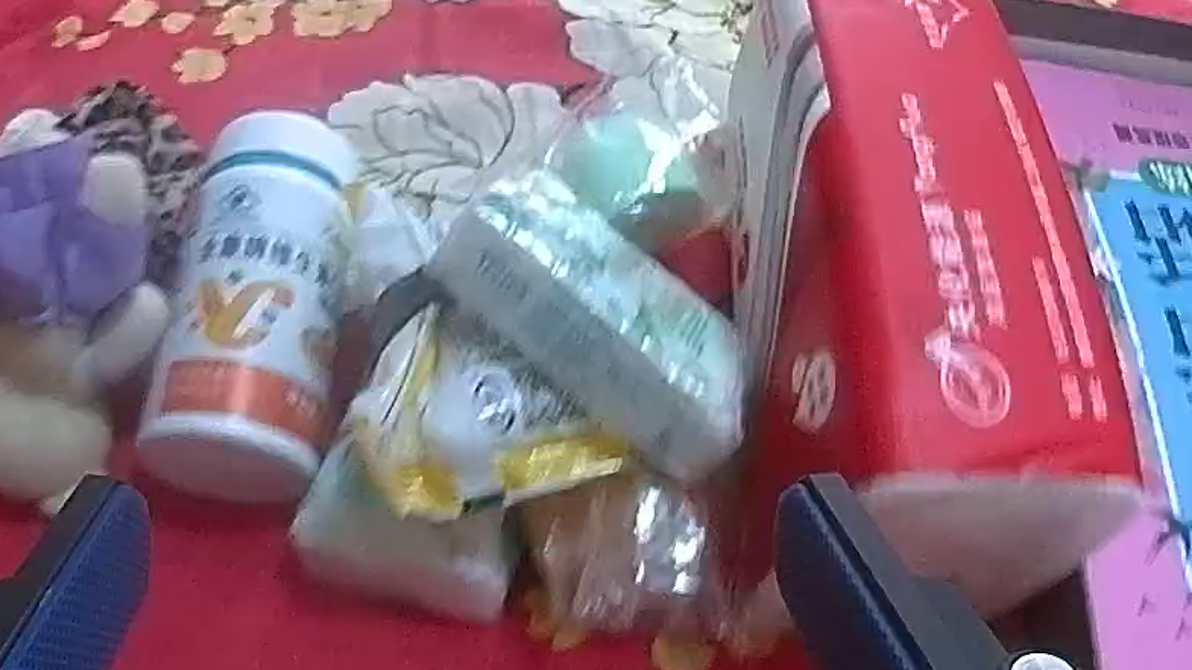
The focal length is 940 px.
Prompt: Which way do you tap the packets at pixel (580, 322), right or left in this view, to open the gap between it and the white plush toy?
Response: Right.

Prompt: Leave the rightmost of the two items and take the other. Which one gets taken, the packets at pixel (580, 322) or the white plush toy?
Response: The white plush toy.

